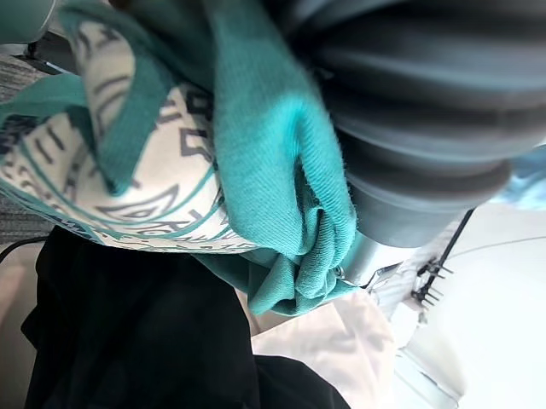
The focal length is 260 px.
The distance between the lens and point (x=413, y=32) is 2 inches.
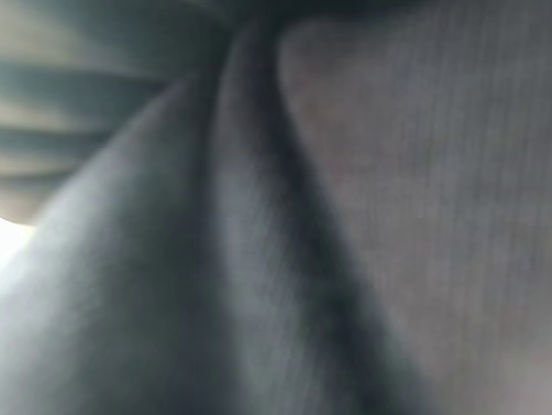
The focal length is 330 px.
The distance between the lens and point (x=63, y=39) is 2 inches.
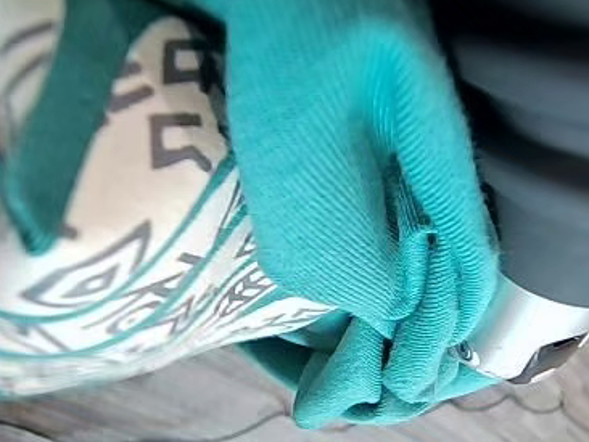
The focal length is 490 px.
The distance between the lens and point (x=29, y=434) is 33 inches.
